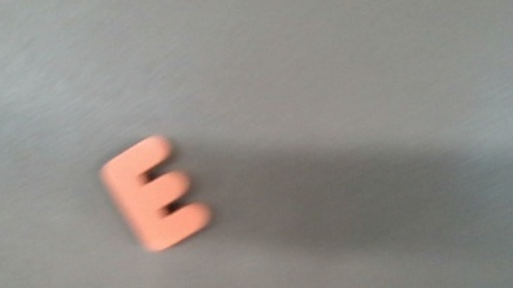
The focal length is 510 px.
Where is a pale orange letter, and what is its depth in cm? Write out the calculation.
Position in the image: (142, 199)
Edges: (128, 150), (182, 239)
Apparent span = sqrt((182 - 128)^2 + (239 - 150)^2) = 104 px
Actual span: about 3.1 cm
Distance = focal length * actual span / apparent span = 510 * 3.1 / 104 = 15.2 cm
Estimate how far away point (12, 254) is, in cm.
16.0
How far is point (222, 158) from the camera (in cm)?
15.7
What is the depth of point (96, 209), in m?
0.158
